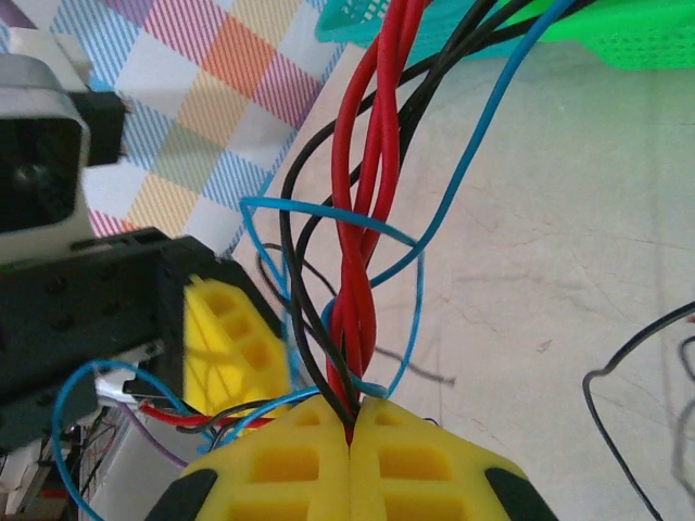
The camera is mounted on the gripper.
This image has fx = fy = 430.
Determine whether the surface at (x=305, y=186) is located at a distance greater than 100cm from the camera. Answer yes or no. No.
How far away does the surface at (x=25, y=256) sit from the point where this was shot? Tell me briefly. 14.4cm or so.
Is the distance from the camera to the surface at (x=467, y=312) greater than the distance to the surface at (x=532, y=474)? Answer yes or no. Yes.
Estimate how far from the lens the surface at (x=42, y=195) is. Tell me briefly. Looks like 12.5cm.
